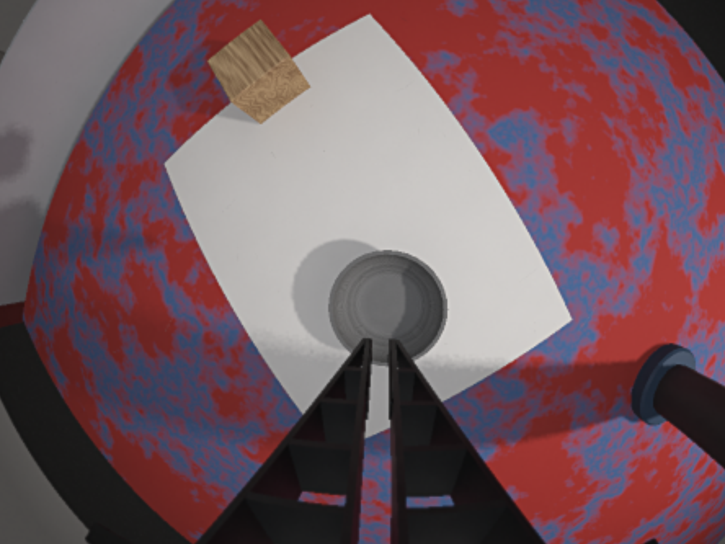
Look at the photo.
How far away from the viewer does the spot at (554, 492) sit? A rough figure will do.
0.25 m
i need the depth for the spot at (585, 190)
A rough figure will do.
0.22 m
which one closer to camera, the block seen at (258, 72) or the spot at (325, 18)?
the block seen at (258, 72)
Tell me the distance from the viewpoint to the bowl seen at (387, 304). A rough figure will do.
0.25 m
Say how far the block seen at (258, 72) is from the spot at (538, 384). A rough figure will do.
0.34 m
